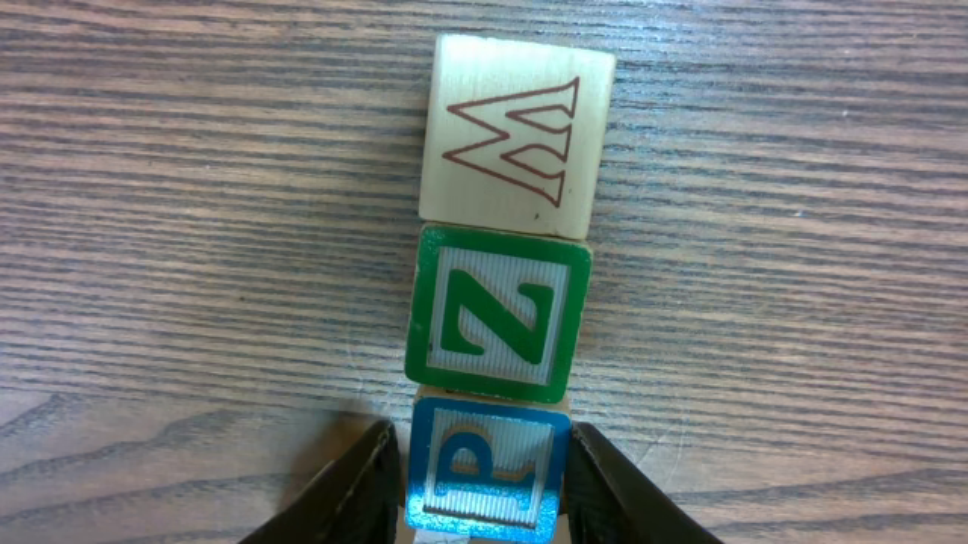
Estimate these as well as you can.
### If the photo were read like a map with north at the top, which of the green-faced cube seen at (x=502, y=281) or the whitish block seen at (x=519, y=92) would be further north?
A. the whitish block
B. the green-faced cube
A.

### In top-left-origin pixel coordinates, is the y of the whitish block seen at (x=519, y=92) minus the y of the blue-faced wooden letter cube seen at (x=489, y=446) negative or positive?
A. negative
B. positive
A.

